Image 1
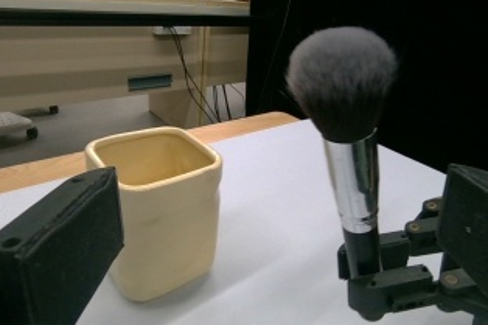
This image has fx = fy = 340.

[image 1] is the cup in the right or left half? Left.
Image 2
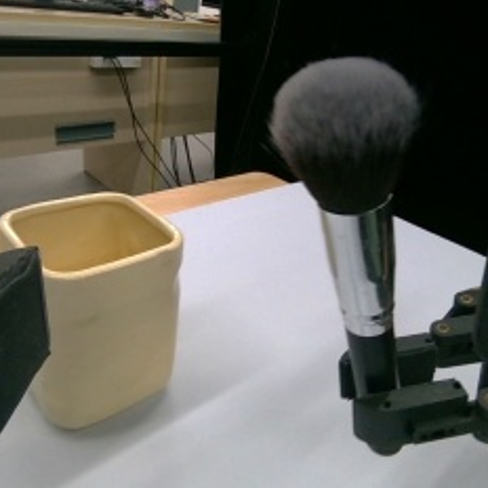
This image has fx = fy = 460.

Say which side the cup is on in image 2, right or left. Left.
